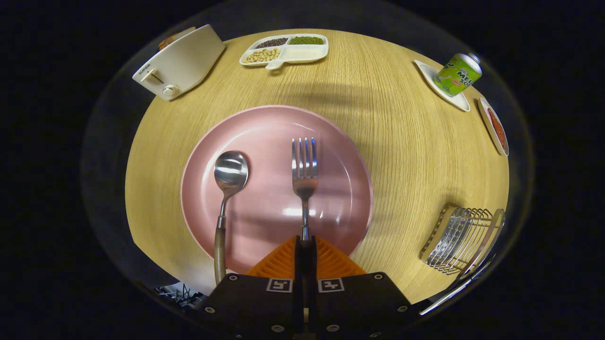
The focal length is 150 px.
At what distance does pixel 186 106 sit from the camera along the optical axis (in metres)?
0.193

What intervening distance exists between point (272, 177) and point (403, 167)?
156 millimetres

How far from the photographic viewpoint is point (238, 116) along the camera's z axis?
0.149 meters

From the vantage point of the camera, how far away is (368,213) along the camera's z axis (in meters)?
0.129

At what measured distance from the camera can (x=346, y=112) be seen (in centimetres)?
17.6

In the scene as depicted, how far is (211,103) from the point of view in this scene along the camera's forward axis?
190mm

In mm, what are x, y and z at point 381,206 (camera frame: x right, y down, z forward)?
(86, 39, 159)

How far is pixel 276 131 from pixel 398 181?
0.515 ft

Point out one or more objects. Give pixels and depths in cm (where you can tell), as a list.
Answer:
- pink plate (264, 128): 16.5 cm
- metal fork (304, 174): 15.0 cm
- green can (457, 73)
- wire cutlery holder (460, 238)
- spoon (227, 182): 15.6 cm
- white toaster (179, 61)

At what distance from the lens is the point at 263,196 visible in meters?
0.163

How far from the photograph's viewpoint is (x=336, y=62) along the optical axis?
19.0cm

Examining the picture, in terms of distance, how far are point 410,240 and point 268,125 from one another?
0.783ft

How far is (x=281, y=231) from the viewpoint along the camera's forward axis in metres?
0.157

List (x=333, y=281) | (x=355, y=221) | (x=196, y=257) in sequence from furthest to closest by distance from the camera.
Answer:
1. (x=196, y=257)
2. (x=355, y=221)
3. (x=333, y=281)

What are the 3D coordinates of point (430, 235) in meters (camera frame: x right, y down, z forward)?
(0.172, 0.095, 0.147)

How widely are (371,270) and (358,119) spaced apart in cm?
22.2

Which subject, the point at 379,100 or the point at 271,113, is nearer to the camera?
the point at 271,113

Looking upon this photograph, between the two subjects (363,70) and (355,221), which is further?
(363,70)
